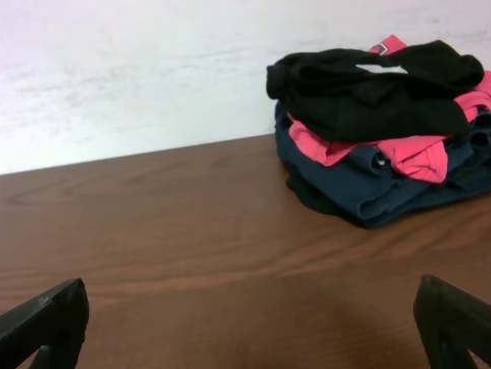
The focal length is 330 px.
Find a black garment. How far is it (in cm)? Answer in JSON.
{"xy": [357, 106], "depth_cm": 33.9}
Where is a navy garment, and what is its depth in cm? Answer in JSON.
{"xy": [355, 190], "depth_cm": 34.7}
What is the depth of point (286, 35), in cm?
54.3
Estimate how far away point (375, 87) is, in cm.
33.8
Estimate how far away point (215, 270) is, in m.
0.34
